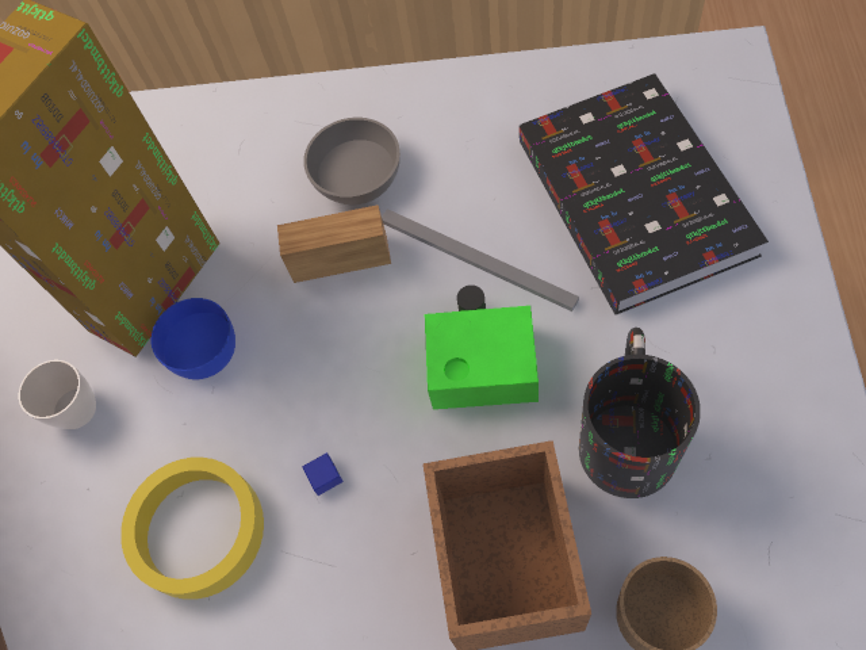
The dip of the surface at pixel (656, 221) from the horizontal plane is 0°.
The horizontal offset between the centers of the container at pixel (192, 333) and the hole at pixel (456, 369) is 8.3 inches.
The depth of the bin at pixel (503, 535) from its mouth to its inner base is 2.8 inches.
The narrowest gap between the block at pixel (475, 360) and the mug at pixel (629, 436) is 1.5 inches.
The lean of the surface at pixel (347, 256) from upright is 0°.
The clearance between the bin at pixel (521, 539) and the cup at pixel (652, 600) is 0.8 inches.
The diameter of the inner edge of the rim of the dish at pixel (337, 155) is 3.0 inches.
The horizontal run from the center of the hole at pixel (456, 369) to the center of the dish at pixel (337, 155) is 8.6 inches.
